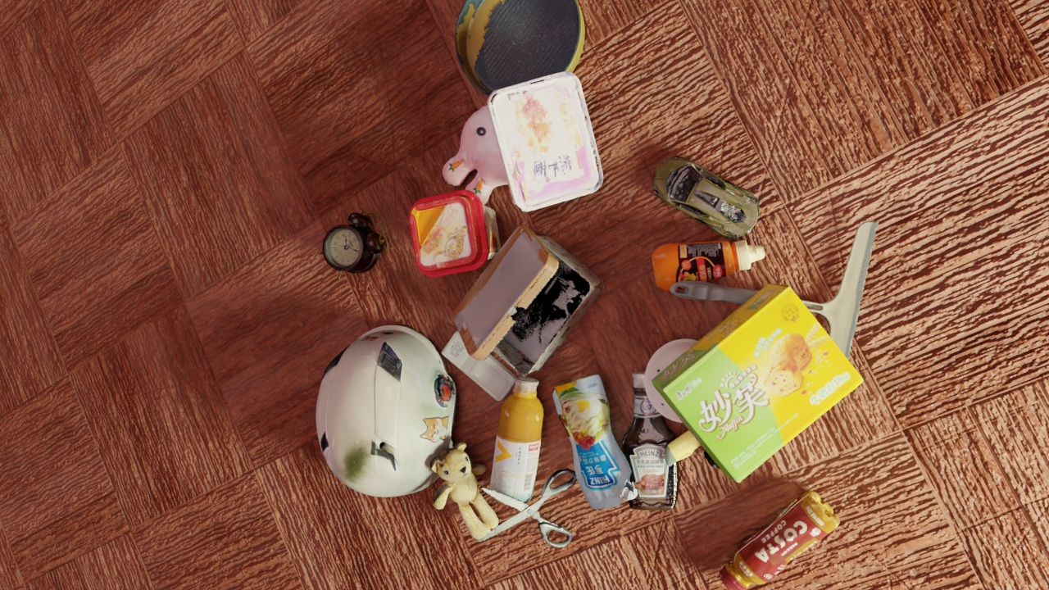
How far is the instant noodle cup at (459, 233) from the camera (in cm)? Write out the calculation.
Opposite edges: (410, 234), (498, 234)
Actual size ~ 13.1 cm
Size in the image = 498 - 410 = 88 px
Focal length ~ 750 px
Depth = focal length * actual size / size in the image = 750 * 13.1 / 88 = 111.6 cm
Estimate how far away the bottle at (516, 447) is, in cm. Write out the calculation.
Opposite edges: (527, 377), (511, 497)
Actual size ~ 18.3 cm
Size in the image = sqrt((527 - 511)**2 + (497 - 377)**2) = 121 px
Depth = focal length * actual size / size in the image = 750 * 18.3 / 121 = 113.4 cm
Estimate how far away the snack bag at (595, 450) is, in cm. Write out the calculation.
Opposite edges: (573, 381), (614, 506)
Actual size ~ 19.3 cm
Size in the image = sqrt((614 - 573)**2 + (506 - 381)**2) = 132 px
Depth = focal length * actual size / size in the image = 750 * 19.3 / 132 = 109.7 cm
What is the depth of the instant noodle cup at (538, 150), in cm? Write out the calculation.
Opposite edges: (531, 80), (563, 202)
Actual size ~ 18.0 cm
Size in the image = sqrt((563 - 531)**2 + (202 - 80)**2) = 126 px
Depth = focal length * actual size / size in the image = 750 * 18.0 / 126 = 107.1 cm
